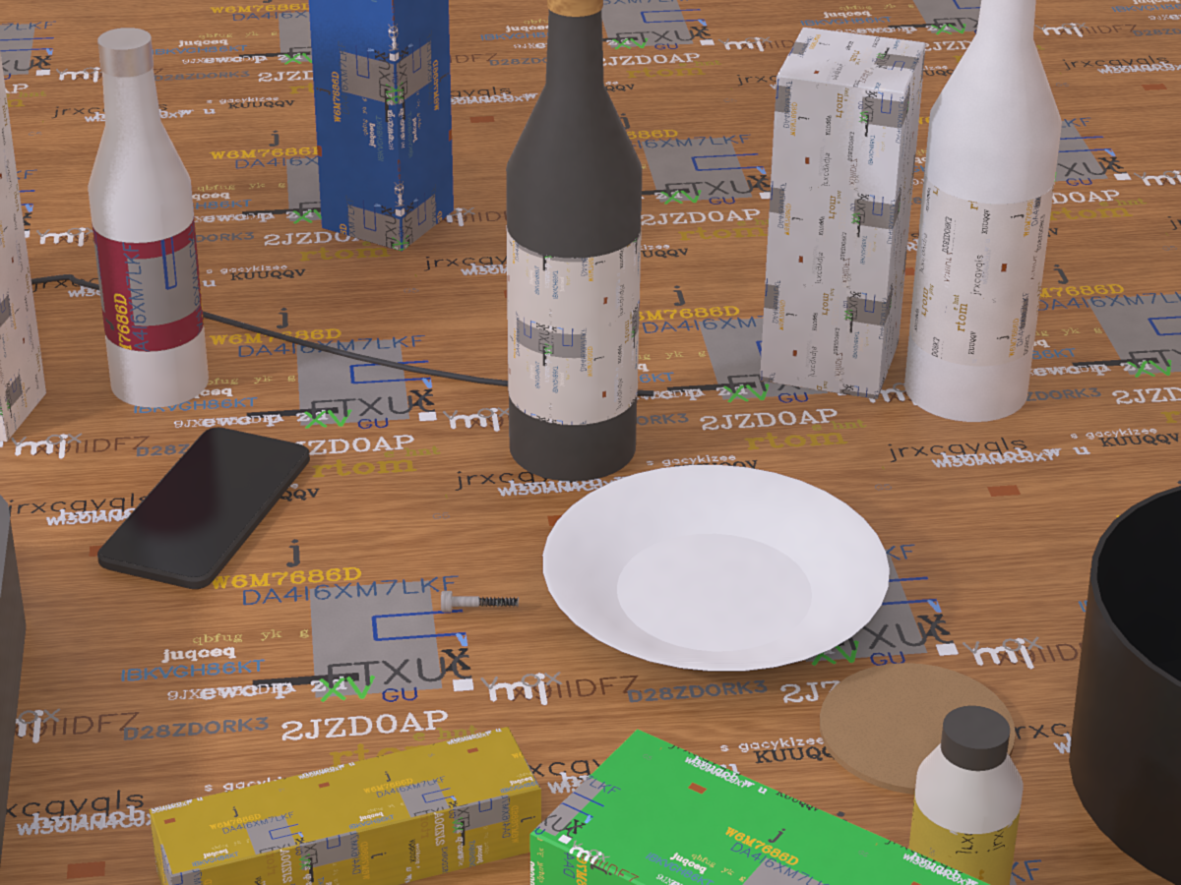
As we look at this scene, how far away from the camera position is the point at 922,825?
1.13 meters

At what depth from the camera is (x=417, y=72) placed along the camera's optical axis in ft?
5.35

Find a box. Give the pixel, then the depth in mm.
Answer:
(358, 820), 1149 mm

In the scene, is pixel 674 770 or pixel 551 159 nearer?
pixel 674 770

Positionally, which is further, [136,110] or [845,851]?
[136,110]

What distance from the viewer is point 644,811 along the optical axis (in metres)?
0.79

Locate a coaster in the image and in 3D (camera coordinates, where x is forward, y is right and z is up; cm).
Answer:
(897, 719), at (126.9, 15.7, -14.2)

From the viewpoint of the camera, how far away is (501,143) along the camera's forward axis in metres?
1.82

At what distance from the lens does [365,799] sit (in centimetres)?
116.1

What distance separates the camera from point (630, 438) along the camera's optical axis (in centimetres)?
146.1

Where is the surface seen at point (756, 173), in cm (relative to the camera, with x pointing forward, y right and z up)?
(177.9, 11.9, 19.3)

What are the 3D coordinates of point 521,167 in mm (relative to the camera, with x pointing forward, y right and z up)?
(1361, -38, 151)

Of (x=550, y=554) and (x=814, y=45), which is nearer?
(x=550, y=554)

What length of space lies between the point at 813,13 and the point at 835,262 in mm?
583

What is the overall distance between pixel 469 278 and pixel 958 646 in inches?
18.84

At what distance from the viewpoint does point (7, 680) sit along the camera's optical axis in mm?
1244

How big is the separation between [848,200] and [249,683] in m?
0.46

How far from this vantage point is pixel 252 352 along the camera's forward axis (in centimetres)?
156.9

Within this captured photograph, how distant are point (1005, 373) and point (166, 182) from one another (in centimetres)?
51.2
